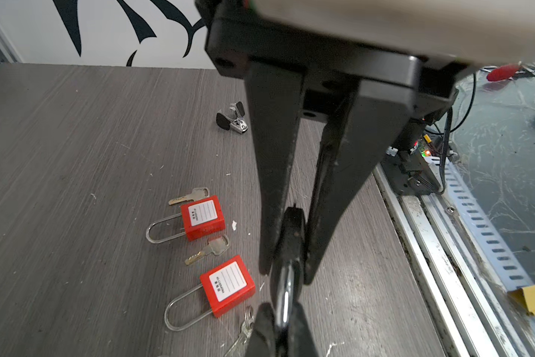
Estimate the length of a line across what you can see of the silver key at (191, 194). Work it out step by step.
Actual size ≈ 5.3 cm
Edge pixels: (169, 201), (209, 190)
Size in pixels = √((209 − 169)² + (201 − 190)²) = 41 px
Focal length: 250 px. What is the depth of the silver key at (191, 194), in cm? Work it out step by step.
Depth = focal length × actual size / size in pixels = 250 × 5.3 / 41 = 32.3 cm
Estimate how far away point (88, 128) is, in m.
0.42
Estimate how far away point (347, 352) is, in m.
0.24
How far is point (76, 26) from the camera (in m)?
0.54
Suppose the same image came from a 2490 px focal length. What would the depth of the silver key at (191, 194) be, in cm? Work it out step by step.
Depth = focal length × actual size / size in pixels = 2490 × 5.3 / 41 = 321.9 cm
